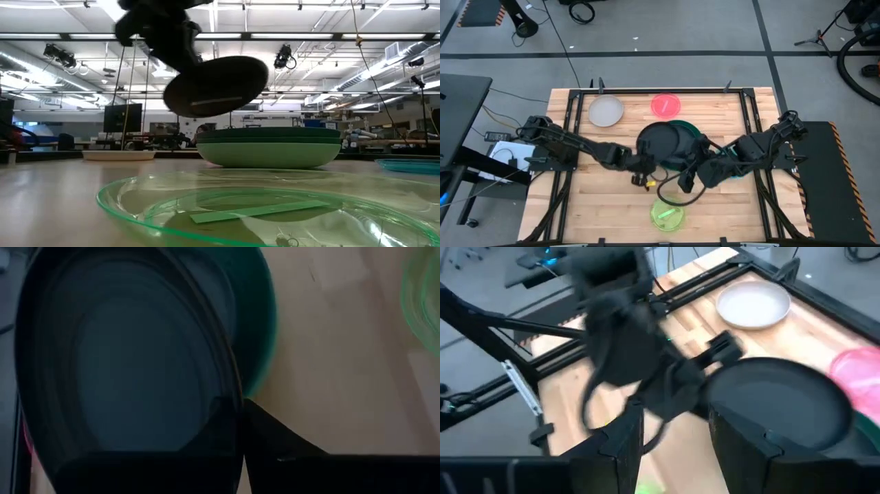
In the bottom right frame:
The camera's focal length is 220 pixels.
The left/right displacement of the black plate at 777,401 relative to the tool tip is 6.4 inches right.
